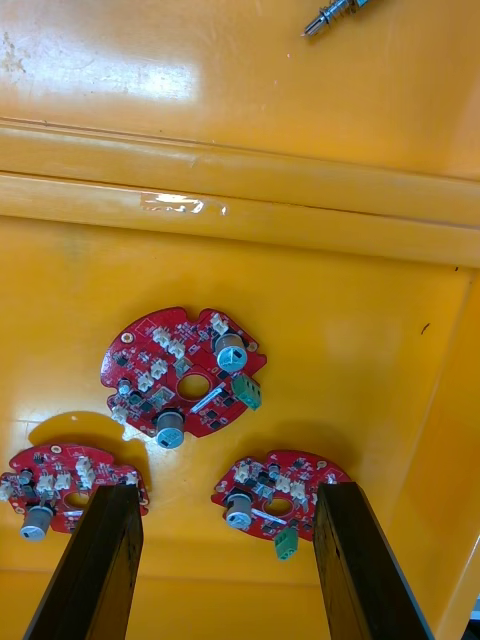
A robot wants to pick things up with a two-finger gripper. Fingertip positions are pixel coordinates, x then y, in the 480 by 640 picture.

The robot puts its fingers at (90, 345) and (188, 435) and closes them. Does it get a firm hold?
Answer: Yes

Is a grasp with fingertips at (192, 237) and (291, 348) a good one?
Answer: No

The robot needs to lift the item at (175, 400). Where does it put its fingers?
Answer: [[165, 289], [267, 399]]

